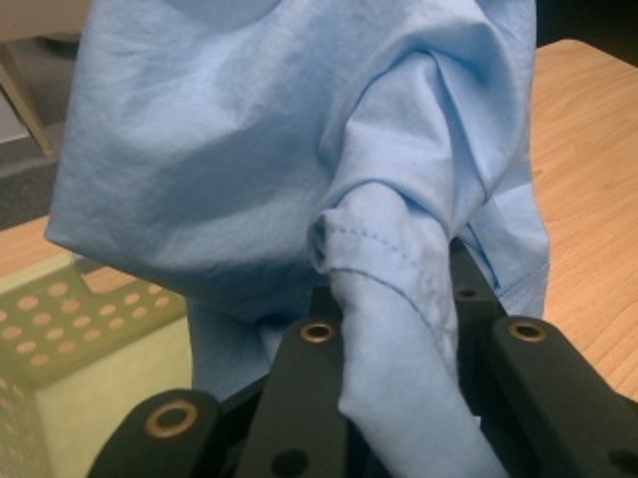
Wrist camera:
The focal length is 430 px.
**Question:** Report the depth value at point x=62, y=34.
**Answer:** 167.1 centimeters

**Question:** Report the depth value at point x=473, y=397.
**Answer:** 7.8 centimeters

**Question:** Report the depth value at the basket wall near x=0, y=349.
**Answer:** 24.9 centimeters

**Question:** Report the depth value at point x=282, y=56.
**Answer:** 10.3 centimeters

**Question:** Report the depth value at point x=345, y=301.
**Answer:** 7.3 centimeters

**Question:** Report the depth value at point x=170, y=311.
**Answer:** 30.5 centimeters

